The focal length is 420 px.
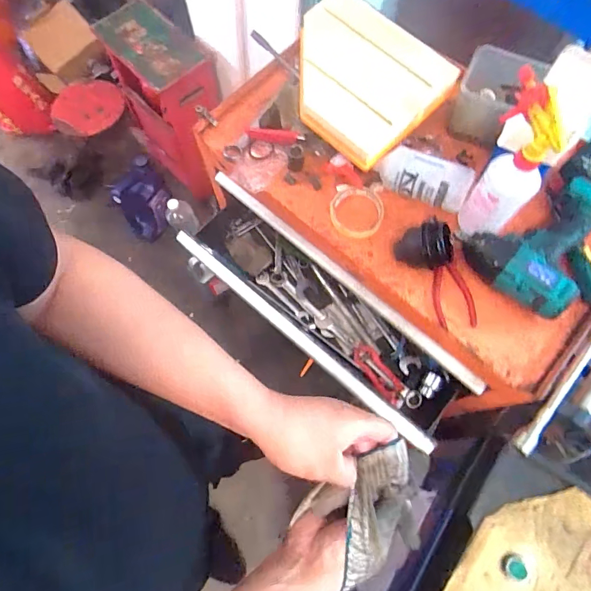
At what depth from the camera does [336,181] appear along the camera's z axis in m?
0.70

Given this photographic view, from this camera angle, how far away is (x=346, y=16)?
2.214 feet

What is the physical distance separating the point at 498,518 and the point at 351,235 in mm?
469

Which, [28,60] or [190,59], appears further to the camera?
[28,60]

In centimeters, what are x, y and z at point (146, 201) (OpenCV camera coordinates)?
(-59.4, -37.4, 165.3)

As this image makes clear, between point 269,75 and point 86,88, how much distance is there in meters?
1.33

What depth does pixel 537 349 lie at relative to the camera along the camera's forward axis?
1.957 feet

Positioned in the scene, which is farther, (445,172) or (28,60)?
(28,60)

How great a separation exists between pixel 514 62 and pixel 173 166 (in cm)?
143.0

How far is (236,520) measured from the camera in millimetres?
1516

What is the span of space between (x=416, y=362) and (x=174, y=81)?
3.732 feet

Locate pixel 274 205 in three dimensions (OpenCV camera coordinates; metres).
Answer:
(-0.037, -0.159, 0.737)

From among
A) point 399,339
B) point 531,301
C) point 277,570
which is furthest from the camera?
point 399,339

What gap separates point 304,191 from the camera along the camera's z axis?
2.330ft

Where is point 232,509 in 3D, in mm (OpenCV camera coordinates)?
(-232, 790, 1529)

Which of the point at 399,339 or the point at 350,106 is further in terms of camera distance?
the point at 399,339

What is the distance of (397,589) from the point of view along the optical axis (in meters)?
0.65

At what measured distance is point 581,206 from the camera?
1.999ft

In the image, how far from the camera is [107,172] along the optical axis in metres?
2.16

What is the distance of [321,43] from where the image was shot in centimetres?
68.7

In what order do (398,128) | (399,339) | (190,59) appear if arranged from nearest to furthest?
1. (398,128)
2. (399,339)
3. (190,59)

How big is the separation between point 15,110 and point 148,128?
2.509ft

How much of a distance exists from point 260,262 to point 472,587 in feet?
2.20
